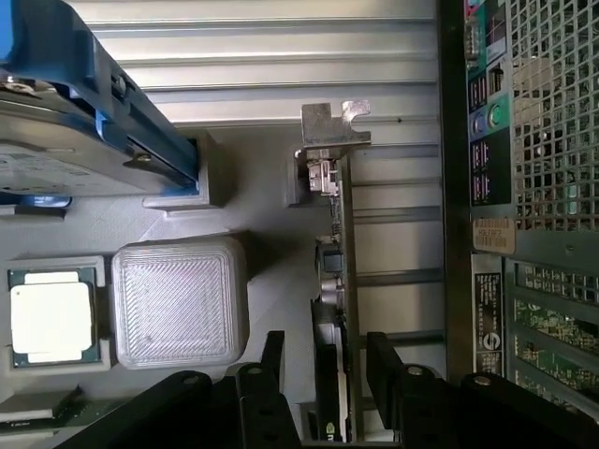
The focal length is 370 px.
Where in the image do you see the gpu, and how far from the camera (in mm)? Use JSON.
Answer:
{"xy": [334, 281], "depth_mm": 152}

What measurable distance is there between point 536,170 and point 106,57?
16.8 cm

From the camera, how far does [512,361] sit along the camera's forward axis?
21.3 cm

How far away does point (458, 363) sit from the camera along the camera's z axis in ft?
0.710

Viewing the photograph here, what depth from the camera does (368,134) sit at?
0.335 feet

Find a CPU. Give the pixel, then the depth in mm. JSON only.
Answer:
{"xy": [52, 313], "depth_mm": 198}

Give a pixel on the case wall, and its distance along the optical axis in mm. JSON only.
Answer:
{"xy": [525, 186], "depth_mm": 167}

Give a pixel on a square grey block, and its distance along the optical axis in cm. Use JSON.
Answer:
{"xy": [177, 300], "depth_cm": 8.0}

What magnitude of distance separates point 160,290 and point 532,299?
0.647ft

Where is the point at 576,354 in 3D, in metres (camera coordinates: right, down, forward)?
(0.123, 0.055, 0.161)

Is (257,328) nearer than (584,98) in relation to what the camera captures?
No

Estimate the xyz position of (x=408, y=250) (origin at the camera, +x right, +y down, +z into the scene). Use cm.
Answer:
(6.9, 1.3, 23.1)

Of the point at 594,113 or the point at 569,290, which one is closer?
the point at 594,113

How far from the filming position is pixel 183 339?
0.262 ft

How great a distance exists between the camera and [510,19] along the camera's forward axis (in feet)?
0.567

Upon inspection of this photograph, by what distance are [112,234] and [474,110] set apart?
22.0 cm

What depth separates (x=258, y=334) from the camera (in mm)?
219

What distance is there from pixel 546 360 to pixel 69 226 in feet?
0.953

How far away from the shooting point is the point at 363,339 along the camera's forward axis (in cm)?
22.8

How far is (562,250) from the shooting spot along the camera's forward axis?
146 mm

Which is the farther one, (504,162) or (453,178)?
(453,178)
